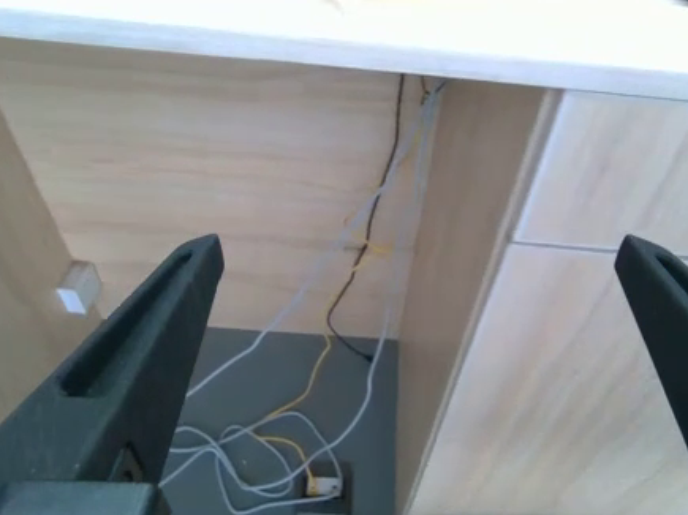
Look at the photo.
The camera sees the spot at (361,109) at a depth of 82.8cm.
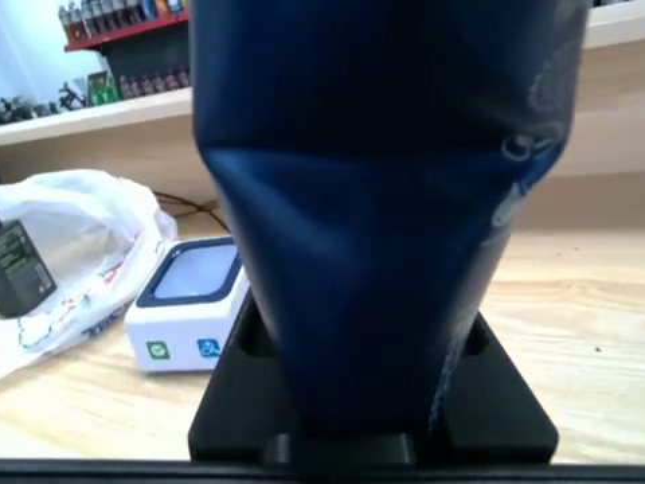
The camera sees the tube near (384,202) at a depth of 4.8cm.
